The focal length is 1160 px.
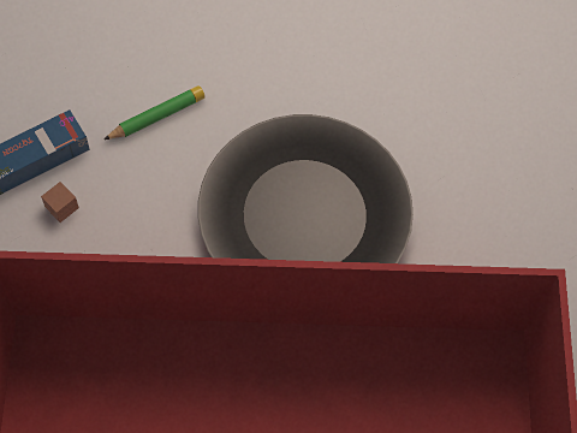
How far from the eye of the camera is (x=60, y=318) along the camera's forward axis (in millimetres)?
1338

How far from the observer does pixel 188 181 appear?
1421mm

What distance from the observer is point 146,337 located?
4.365ft

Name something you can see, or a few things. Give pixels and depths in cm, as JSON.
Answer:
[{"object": "marker", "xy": [158, 113], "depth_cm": 144.0}, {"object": "cube", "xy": [60, 202], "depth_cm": 137.1}, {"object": "plate", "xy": [305, 195], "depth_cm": 141.2}]

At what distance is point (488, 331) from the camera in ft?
4.412

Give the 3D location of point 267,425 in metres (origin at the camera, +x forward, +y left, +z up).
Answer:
(1.291, 0.023, -0.231)

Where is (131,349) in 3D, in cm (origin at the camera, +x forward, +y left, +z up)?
(132.4, 17.8, -15.1)

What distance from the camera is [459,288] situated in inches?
48.50

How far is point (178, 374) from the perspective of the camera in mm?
1313

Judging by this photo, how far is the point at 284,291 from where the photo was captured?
1.253m

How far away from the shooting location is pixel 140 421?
4.228ft
